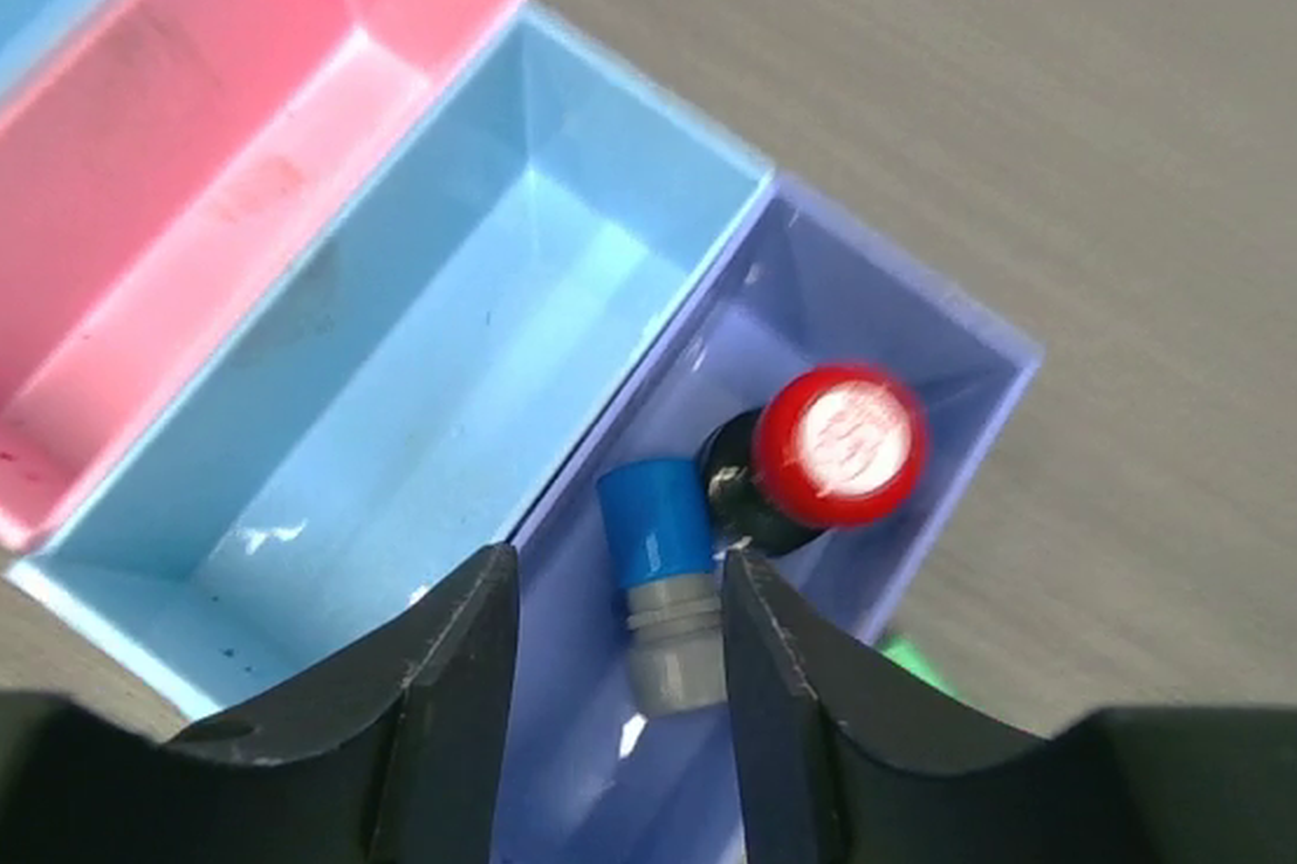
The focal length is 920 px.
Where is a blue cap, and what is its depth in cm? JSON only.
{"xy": [654, 506], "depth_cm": 23.4}
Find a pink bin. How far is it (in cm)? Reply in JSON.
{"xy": [64, 272], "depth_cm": 24.3}
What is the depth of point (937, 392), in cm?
24.2
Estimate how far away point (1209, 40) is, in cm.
31.8
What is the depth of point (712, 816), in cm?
20.3
